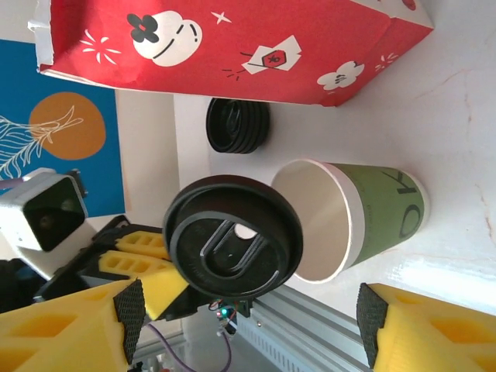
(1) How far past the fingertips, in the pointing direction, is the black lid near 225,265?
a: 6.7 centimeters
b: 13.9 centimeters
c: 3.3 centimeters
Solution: a
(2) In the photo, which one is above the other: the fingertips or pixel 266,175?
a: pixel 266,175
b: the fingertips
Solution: a
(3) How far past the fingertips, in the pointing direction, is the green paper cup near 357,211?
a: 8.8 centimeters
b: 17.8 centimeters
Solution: a
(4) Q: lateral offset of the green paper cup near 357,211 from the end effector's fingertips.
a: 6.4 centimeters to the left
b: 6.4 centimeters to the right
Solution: b
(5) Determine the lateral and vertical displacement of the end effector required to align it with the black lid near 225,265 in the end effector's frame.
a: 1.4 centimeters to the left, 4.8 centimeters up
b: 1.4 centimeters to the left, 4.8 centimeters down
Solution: b
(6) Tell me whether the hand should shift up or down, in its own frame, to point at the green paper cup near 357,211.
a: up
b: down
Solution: b
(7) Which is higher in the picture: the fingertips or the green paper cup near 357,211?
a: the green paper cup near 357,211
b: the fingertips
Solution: a
